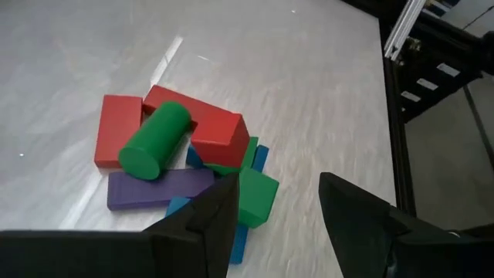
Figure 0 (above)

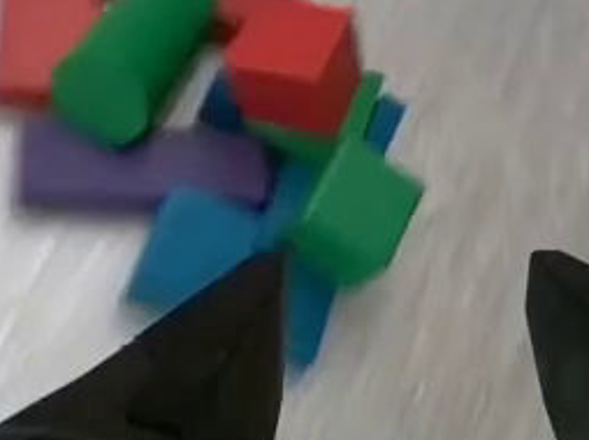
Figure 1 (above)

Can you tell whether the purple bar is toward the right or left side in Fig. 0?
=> left
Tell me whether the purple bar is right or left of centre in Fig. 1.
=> left
